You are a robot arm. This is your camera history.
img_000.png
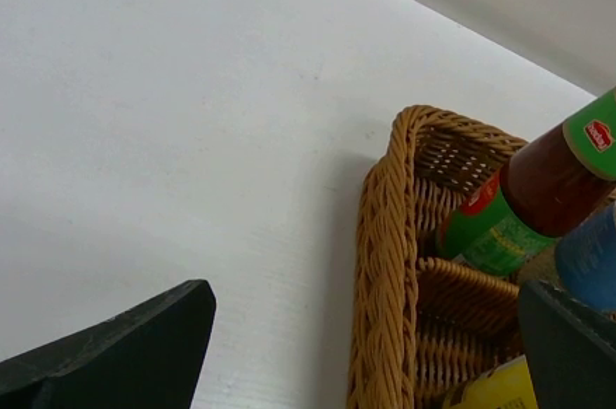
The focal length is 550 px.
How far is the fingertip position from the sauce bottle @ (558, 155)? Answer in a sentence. Distance from the claw tips to the sauce bottle @ (558, 155) is estimated at 0.162 meters.
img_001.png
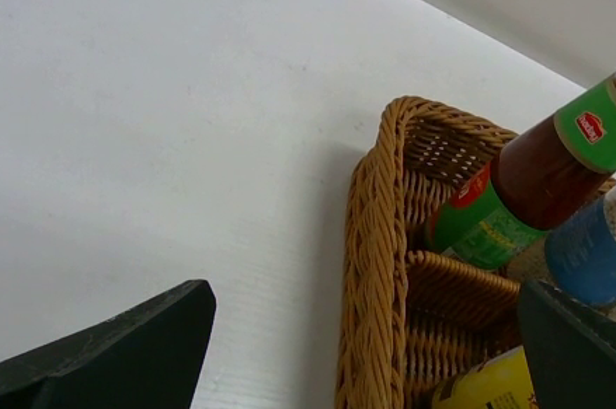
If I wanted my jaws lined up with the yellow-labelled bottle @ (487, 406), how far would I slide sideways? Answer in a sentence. Measured sideways from the fingers, the position of the yellow-labelled bottle @ (487, 406) is 0.054 meters to the right.
